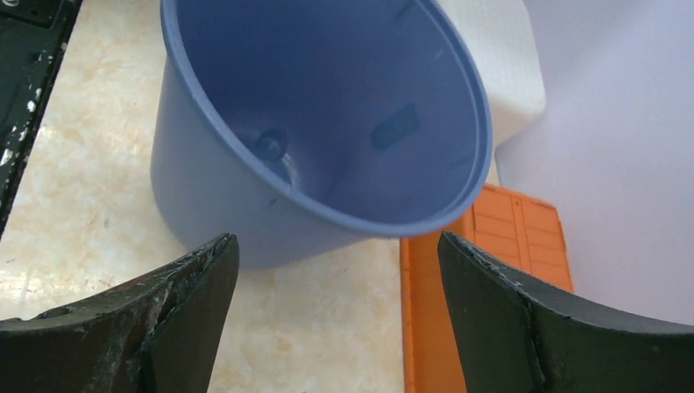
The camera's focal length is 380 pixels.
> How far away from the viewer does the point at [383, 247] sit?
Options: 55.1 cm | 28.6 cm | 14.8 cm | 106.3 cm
55.1 cm
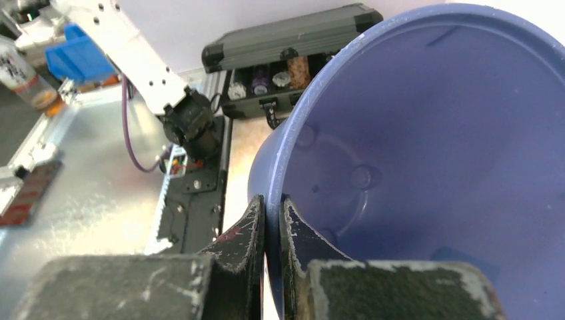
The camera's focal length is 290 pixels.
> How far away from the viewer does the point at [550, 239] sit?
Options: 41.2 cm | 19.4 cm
19.4 cm
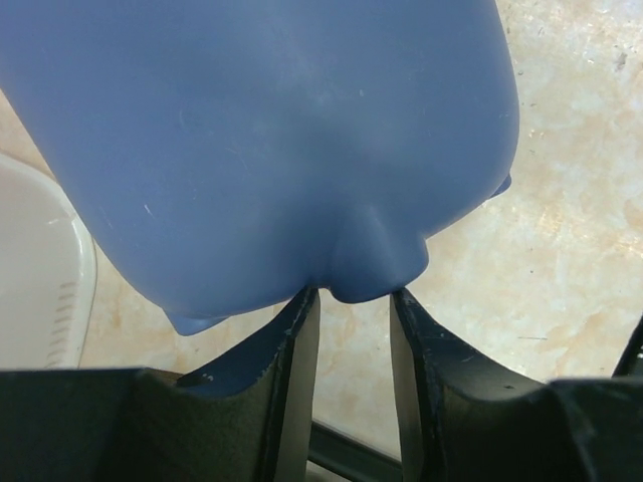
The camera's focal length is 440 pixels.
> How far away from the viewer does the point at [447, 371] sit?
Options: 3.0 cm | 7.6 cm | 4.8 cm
7.6 cm
